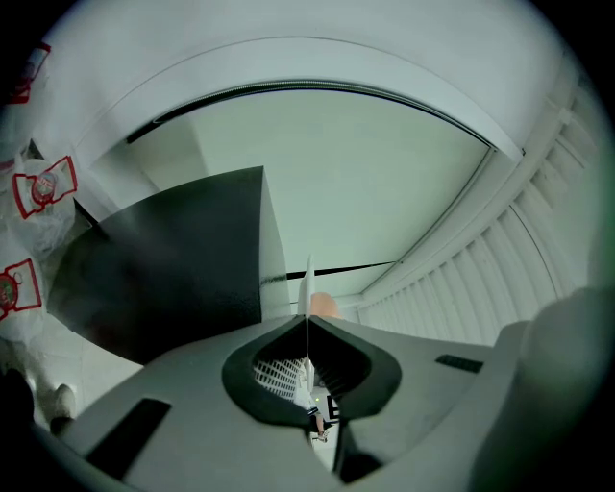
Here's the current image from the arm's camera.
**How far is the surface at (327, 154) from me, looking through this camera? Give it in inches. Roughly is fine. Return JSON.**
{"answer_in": 23}

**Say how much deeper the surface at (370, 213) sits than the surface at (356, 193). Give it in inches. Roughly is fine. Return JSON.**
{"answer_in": 7}

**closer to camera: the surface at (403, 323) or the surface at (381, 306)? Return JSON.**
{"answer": "surface at (403, 323)"}

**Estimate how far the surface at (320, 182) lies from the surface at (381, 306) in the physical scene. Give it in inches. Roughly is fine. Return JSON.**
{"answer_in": 129}

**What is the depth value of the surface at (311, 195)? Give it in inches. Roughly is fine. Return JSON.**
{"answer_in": 30}

